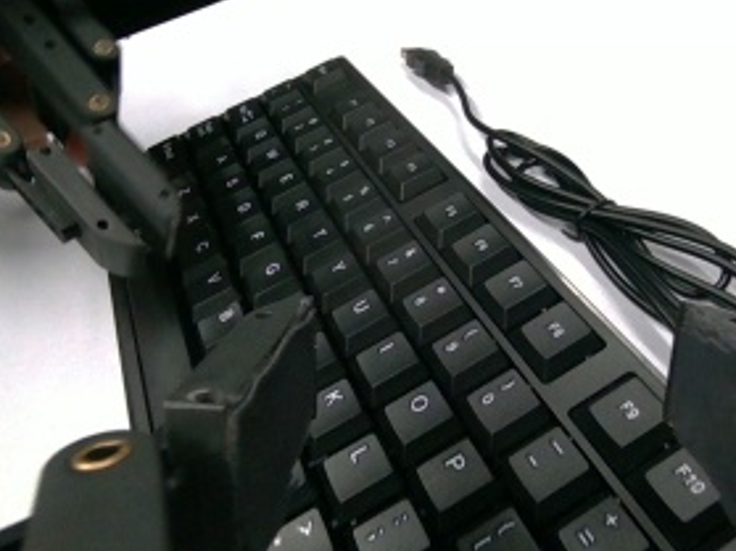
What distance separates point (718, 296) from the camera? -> 151 millimetres.
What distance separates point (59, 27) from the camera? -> 207 millimetres.
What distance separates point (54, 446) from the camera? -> 193 millimetres.
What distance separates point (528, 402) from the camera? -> 132 millimetres.
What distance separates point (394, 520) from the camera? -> 125 millimetres.
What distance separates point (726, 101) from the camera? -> 214 millimetres.
